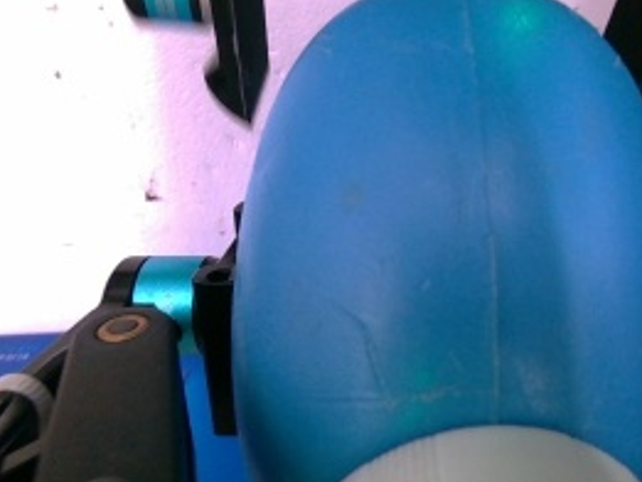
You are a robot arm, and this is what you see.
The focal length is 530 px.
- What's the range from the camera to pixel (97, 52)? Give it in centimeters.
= 27.8
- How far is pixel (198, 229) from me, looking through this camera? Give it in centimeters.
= 30.7
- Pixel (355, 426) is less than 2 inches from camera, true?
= No
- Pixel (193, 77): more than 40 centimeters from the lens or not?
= No
